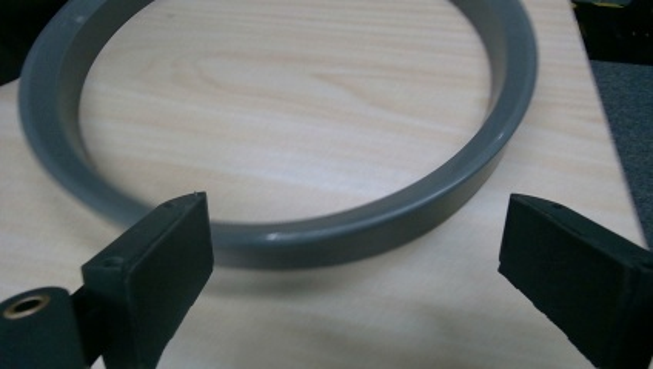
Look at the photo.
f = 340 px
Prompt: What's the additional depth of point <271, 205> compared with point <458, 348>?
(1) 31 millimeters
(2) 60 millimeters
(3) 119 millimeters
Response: 1

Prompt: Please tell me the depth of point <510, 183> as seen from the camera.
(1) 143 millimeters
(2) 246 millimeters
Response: 1

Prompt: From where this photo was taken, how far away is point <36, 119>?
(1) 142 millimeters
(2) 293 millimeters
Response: 1

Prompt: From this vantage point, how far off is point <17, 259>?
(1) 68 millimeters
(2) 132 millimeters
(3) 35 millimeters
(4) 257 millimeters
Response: 2

